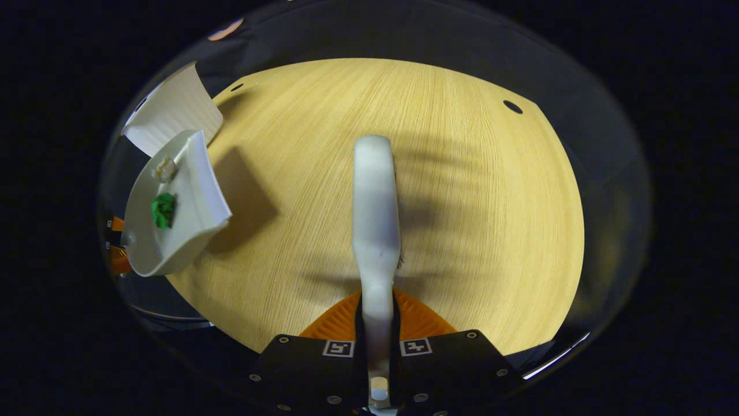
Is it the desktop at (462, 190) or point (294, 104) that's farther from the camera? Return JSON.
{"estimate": "point (294, 104)"}

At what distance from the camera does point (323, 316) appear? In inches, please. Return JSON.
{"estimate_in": 4}

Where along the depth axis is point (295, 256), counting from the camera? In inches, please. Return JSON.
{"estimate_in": 7}

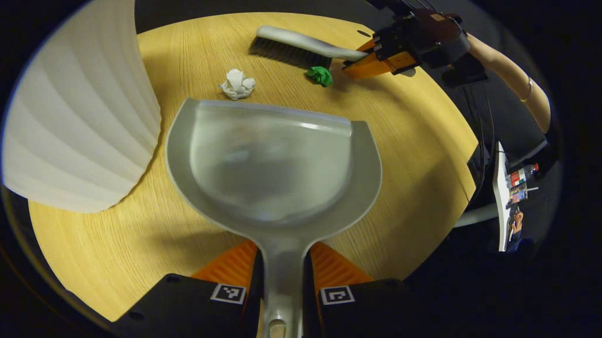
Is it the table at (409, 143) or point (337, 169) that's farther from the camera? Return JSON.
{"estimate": "table at (409, 143)"}

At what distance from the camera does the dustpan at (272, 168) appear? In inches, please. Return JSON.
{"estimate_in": 7}

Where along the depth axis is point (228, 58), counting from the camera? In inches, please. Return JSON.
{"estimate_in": 10}

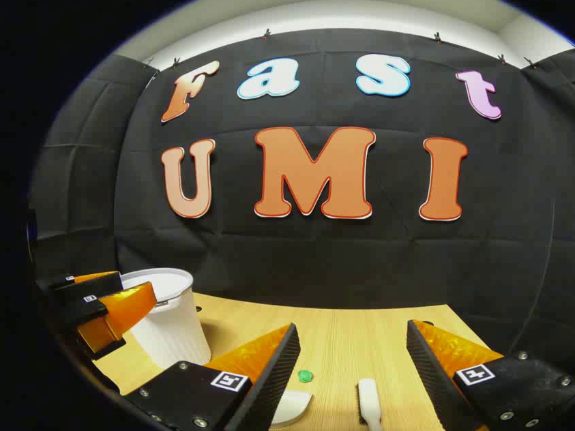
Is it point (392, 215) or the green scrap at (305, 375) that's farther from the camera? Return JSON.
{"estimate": "point (392, 215)"}

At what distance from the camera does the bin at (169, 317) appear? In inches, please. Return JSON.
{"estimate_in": 13}

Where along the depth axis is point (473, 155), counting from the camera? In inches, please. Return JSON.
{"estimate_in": 20}

